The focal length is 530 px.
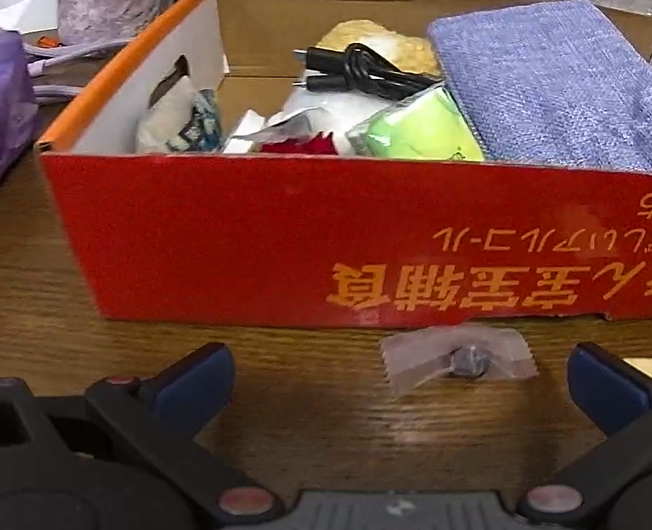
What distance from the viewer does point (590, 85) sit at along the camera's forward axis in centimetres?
19.9

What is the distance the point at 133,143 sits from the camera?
0.655 feet

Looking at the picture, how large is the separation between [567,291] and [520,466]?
0.062 meters

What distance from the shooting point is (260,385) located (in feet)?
0.549

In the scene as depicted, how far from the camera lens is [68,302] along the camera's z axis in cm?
19.2

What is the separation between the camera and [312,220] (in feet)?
0.477

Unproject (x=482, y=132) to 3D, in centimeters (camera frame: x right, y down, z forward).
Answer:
(6.6, -5.6, 21.2)

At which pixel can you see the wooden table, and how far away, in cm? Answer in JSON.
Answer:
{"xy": [17, 308], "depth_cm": 18.9}

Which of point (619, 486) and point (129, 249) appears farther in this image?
point (129, 249)

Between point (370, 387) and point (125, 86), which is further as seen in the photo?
point (125, 86)

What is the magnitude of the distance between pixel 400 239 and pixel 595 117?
0.107 meters

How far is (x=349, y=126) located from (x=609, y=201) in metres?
0.104

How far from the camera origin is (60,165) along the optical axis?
0.136 metres

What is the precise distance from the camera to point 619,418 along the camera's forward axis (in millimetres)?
103

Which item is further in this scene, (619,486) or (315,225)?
(315,225)

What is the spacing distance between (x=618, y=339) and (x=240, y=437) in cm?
13.8

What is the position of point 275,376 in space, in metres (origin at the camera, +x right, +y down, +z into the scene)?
(-0.017, 0.036, 0.170)

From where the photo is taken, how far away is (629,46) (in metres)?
0.208
